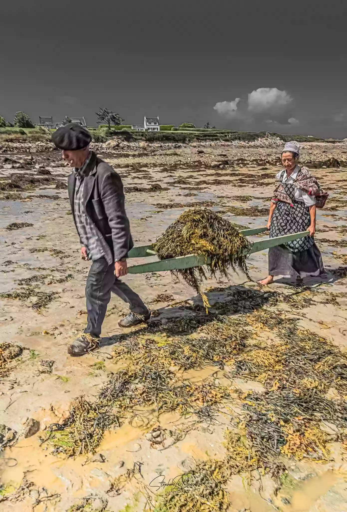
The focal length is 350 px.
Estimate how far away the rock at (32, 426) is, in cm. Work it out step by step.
Opposite edges: (29, 418), (29, 437)
Actual span ≈ 15.2 cm
Span in the image = 437 − 418 = 19 px
Depth = focal length × actual span ÷ span in the image = 350 × 15.2 ÷ 19 = 280.0 cm
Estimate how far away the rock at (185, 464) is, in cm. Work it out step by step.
Opposite edges: (181, 469), (193, 458)
Actual span ≈ 11.3 cm
Span in the image = √((193 − 181)² + (469 − 458)²) = 16 px
Depth = focal length × actual span ÷ span in the image = 350 × 11.3 ÷ 16 = 247.2 cm
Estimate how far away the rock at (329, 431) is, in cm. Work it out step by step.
Opposite edges: (323, 421), (336, 440)
Actual span ≈ 18.4 cm
Span in the image = √((336 − 323)² + (440 − 421)²) = 23 px
Depth = focal length × actual span ÷ span in the image = 350 × 18.4 ÷ 23 = 280.0 cm
